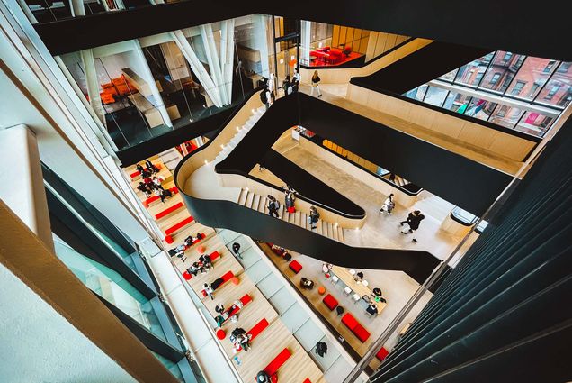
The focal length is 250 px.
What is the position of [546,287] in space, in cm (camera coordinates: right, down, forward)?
(132, 49, 126)

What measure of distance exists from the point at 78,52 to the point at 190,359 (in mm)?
11343

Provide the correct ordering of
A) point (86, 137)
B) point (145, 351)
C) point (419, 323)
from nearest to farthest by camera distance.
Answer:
point (145, 351) → point (419, 323) → point (86, 137)

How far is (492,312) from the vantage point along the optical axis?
1574mm

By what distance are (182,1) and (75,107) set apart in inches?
241

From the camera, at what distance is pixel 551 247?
1601mm

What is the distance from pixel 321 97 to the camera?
12.5 meters

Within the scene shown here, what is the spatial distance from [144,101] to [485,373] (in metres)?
15.1

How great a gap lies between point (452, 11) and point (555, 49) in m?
2.36

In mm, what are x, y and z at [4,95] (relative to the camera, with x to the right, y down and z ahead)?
(-2076, -702, 1821)

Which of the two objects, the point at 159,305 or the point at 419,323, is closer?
the point at 419,323

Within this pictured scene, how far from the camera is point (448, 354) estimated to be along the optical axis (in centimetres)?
159

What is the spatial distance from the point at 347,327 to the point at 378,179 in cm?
729

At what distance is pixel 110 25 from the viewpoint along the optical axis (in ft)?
30.3

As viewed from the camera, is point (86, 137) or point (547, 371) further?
point (86, 137)

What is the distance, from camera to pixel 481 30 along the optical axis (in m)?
6.03

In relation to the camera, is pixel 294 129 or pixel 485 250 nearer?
pixel 485 250

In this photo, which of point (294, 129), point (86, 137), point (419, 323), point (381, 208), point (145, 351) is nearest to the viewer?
point (145, 351)

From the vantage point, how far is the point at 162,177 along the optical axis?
17172mm

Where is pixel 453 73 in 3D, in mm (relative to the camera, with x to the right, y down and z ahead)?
(9578, -6728, 14125)

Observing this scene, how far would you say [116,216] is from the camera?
4.66 meters

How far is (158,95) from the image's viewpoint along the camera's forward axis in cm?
1150

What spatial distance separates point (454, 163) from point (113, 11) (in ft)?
43.3
